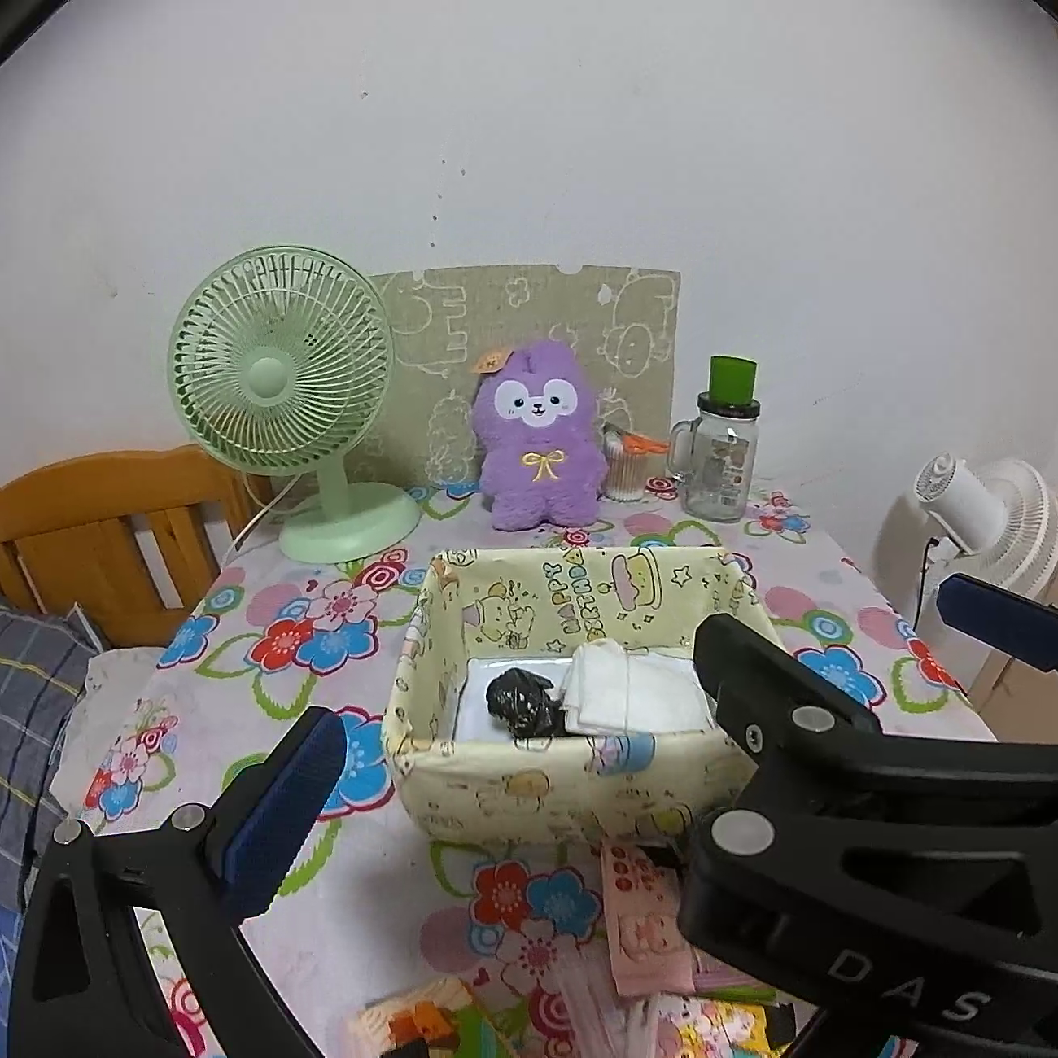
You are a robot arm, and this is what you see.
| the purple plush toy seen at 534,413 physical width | 12.3 cm. |
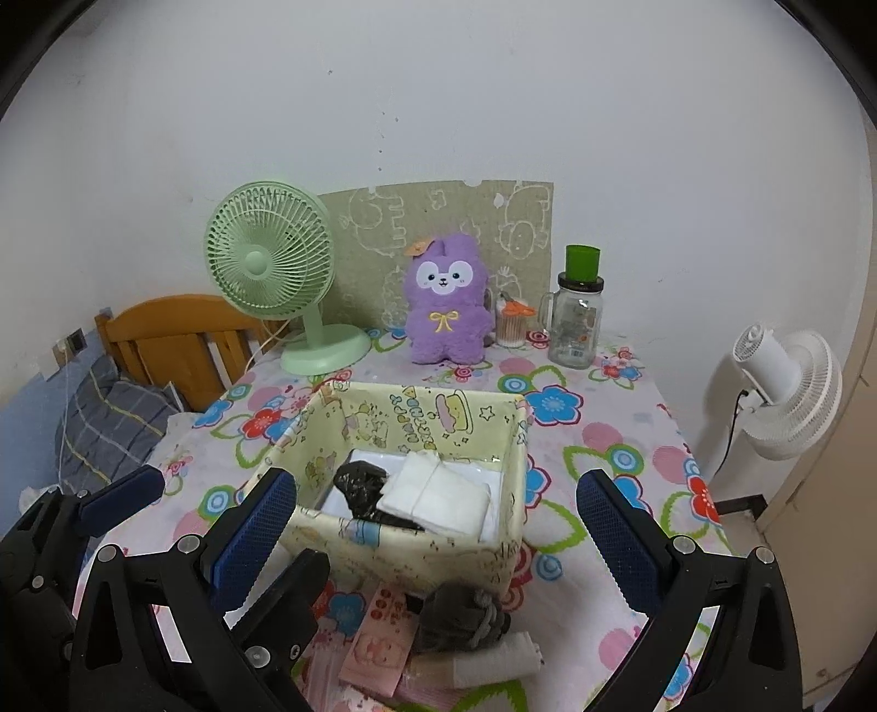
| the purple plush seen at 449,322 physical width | 12.0 cm. |
